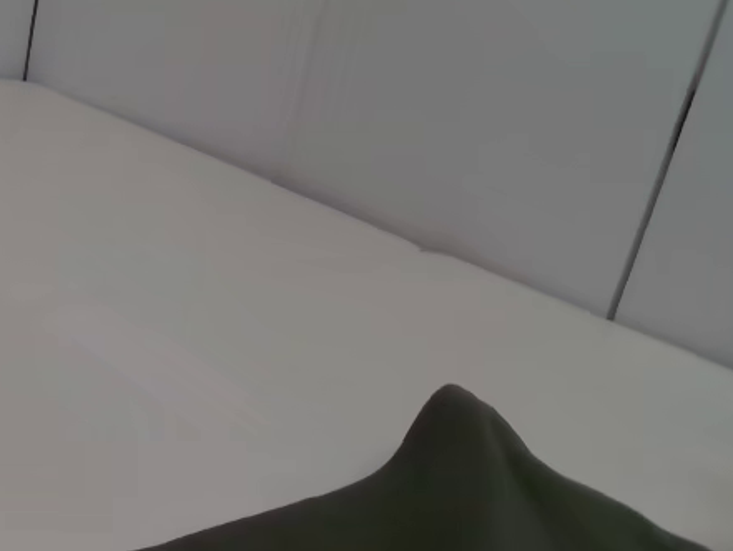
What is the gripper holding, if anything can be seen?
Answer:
No gripper is visible, so it can't be told
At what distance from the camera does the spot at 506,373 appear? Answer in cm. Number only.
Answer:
67.4
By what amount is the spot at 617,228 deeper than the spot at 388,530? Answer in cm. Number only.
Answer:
45.2
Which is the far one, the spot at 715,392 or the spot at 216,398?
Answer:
spot at 715,392
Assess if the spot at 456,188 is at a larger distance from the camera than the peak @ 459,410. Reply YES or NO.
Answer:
YES
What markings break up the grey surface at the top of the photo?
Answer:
Thin dark lines
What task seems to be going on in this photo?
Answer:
Possibly handling a cloth
